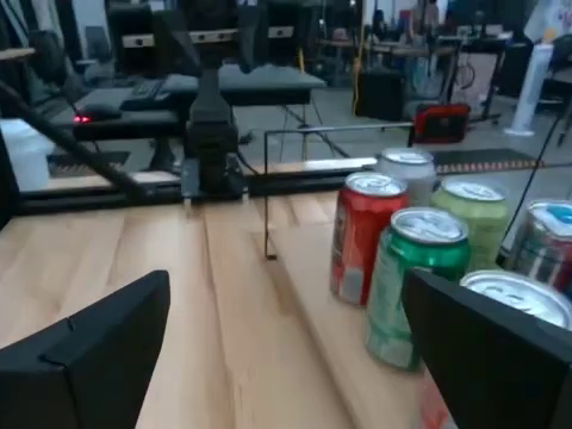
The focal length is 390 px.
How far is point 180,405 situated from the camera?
12.99 inches

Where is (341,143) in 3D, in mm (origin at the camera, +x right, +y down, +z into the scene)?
(523, -680, 3759)

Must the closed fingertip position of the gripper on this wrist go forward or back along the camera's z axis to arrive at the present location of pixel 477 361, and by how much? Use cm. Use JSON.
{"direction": "back", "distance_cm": 3.0}

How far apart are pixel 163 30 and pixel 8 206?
1.596ft

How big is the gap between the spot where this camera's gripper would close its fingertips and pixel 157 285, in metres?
0.04

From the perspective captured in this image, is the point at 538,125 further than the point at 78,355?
Yes

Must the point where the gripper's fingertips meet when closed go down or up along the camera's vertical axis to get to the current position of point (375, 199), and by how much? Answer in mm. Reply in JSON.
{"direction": "up", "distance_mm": 32}

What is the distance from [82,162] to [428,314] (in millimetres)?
680

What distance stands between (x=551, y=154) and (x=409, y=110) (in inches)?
61.17

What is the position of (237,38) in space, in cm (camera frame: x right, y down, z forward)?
(-4.9, -17.7, 38.6)

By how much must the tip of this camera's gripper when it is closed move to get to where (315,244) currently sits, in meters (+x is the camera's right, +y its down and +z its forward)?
(0.034, 0.019, 0.386)

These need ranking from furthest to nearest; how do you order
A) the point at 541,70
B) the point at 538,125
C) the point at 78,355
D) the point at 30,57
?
the point at 538,125
the point at 541,70
the point at 30,57
the point at 78,355

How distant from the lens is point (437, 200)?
1.185 ft

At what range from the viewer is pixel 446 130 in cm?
404.5

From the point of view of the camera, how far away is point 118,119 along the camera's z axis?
1032mm

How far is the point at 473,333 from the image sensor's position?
80 millimetres

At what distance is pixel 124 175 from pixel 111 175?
0.02 metres

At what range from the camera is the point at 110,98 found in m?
1.25

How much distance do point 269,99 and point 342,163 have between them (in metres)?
0.36

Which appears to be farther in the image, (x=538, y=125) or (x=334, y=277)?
(x=538, y=125)

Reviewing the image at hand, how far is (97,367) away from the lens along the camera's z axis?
65mm

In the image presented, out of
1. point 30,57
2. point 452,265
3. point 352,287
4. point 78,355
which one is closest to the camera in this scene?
point 78,355

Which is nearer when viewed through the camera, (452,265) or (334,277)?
(452,265)

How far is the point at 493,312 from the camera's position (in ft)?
0.26

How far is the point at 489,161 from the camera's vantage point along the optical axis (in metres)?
3.54

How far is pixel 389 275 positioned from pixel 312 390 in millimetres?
142

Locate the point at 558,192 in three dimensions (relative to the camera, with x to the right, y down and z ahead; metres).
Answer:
(1.968, -0.160, 2.943)
